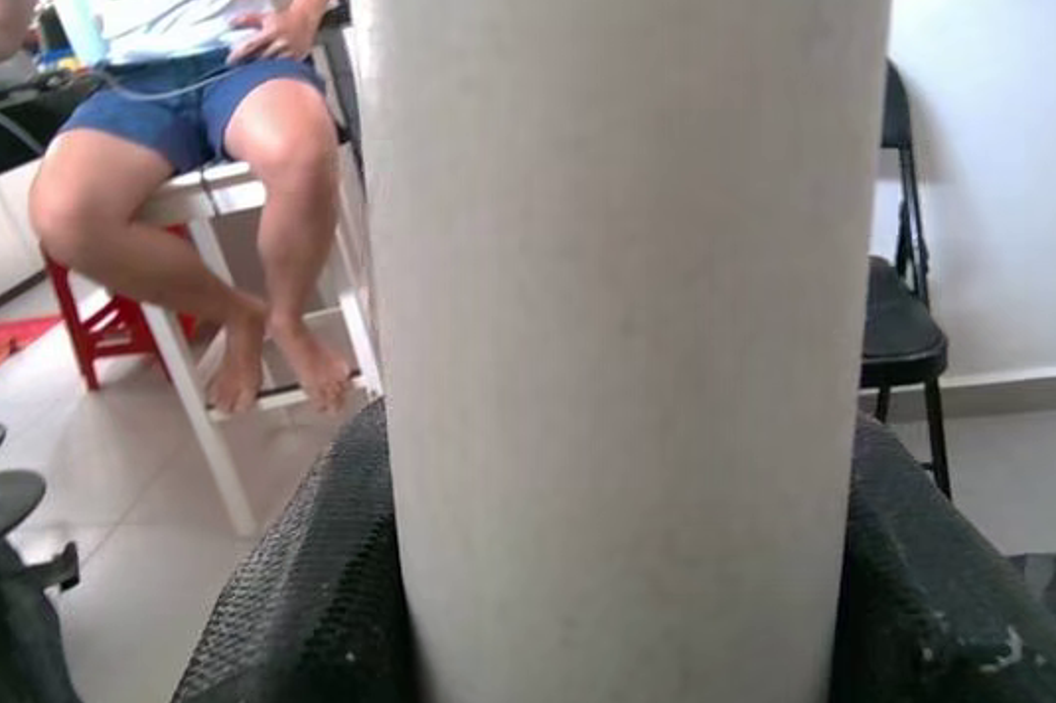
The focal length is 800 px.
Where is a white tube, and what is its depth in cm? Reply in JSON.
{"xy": [701, 255], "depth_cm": 5.2}
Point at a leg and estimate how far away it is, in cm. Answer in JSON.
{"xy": [293, 170], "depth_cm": 115.6}
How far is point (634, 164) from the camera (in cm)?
5.1
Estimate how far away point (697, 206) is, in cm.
5.1
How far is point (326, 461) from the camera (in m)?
0.08
